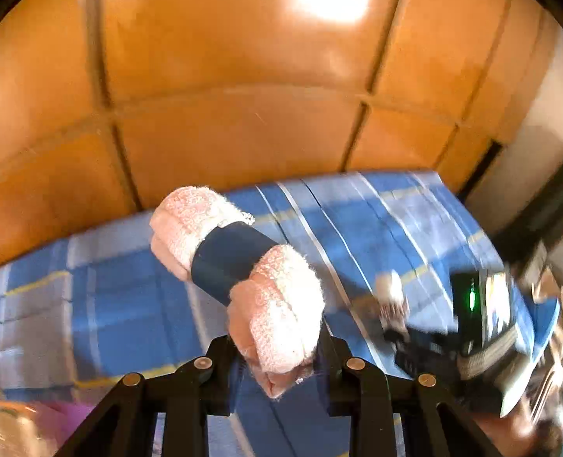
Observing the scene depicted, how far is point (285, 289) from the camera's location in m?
0.087

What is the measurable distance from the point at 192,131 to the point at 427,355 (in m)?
0.361

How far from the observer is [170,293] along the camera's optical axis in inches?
9.58

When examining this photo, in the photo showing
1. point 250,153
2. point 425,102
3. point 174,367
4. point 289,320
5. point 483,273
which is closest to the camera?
point 289,320

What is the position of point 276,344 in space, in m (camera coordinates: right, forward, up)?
(-0.002, 0.077, -0.040)

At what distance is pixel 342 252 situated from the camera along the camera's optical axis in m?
0.319

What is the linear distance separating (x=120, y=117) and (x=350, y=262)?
1.144 ft

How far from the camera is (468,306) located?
0.408 ft

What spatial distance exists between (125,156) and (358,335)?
1.206ft

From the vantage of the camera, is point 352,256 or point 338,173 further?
point 338,173

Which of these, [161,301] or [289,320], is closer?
[289,320]

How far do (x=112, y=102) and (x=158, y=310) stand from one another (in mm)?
248

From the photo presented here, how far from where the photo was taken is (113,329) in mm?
199

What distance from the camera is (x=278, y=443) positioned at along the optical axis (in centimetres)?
15.9

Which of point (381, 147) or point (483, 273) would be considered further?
point (381, 147)

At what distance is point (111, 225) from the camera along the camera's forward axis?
0.288 meters

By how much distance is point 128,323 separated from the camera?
20.9 centimetres

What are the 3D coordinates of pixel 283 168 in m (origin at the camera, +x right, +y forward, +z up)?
(0.003, 0.400, 0.103)

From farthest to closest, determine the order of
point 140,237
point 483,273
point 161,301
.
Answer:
1. point 140,237
2. point 161,301
3. point 483,273

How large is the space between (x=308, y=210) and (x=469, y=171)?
2.731 feet

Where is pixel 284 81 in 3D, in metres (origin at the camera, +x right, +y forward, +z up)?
(0.004, 0.277, 0.197)

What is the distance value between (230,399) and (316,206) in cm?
32.8

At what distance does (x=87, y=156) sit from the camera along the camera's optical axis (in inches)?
8.83
